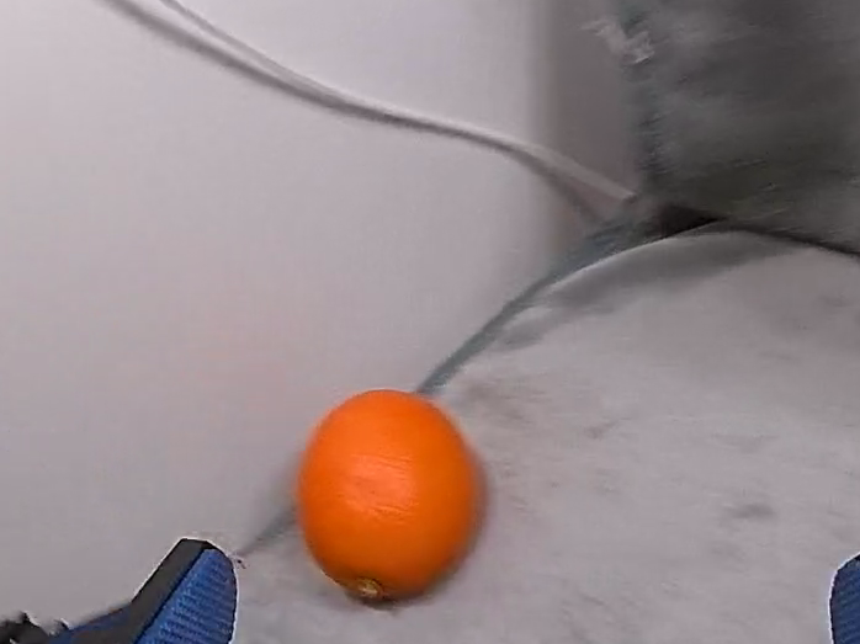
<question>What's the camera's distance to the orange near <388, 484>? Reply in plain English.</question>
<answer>Around 0.240 m.</answer>
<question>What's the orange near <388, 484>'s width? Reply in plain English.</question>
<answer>I'd put it at 0.063 m.</answer>
